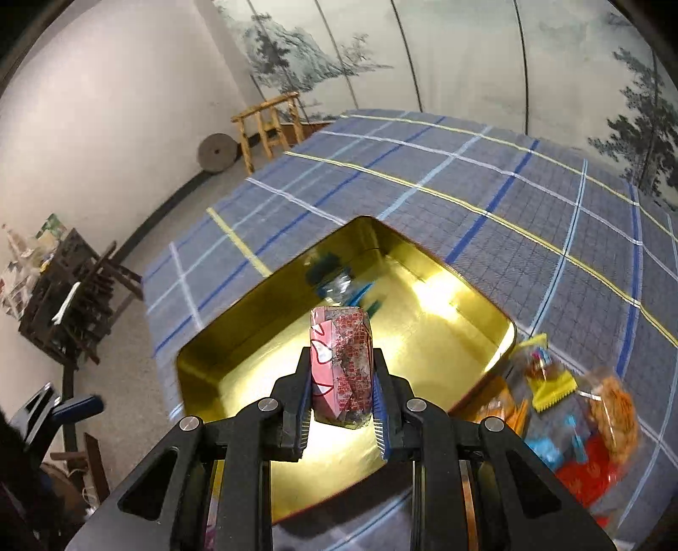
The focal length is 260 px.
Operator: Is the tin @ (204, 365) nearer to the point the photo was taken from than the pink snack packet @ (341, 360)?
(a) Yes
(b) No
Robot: b
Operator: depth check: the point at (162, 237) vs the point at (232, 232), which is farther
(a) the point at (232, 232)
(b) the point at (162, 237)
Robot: b
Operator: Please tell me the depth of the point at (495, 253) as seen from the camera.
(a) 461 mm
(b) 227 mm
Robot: b
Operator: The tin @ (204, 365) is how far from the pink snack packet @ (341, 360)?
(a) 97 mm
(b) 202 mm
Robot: b
